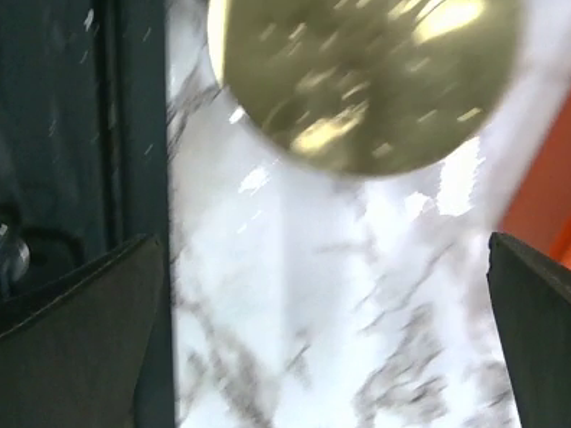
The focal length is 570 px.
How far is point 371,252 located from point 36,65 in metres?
0.157

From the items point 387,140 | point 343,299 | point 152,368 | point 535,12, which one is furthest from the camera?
point 152,368

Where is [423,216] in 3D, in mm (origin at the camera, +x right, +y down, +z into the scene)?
(57, 1, 232)

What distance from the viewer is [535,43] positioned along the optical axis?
0.195m

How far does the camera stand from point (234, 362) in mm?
282

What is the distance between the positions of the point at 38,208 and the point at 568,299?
0.233 metres

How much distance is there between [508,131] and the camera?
211mm

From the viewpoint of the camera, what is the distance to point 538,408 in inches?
4.22

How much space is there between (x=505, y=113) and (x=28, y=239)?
0.213 metres

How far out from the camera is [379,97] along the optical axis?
0.480ft

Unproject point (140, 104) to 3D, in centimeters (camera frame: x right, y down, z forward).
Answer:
(-6.0, -4.6, 23.9)

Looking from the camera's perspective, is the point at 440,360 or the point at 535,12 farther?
the point at 440,360

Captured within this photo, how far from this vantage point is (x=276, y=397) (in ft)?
0.942

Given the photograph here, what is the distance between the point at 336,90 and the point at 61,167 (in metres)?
0.153

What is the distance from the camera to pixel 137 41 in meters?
0.226

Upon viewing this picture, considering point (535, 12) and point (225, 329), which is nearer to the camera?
point (535, 12)

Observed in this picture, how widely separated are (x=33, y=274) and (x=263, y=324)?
0.107 meters

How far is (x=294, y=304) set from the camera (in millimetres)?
262

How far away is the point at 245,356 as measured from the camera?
27.9 cm

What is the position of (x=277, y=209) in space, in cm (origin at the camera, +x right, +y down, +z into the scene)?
(-0.3, -0.2, 24.2)

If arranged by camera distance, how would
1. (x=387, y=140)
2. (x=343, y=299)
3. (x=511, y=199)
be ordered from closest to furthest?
(x=387, y=140), (x=511, y=199), (x=343, y=299)

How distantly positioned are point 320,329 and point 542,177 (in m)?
0.122

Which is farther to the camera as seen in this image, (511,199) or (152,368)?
(152,368)
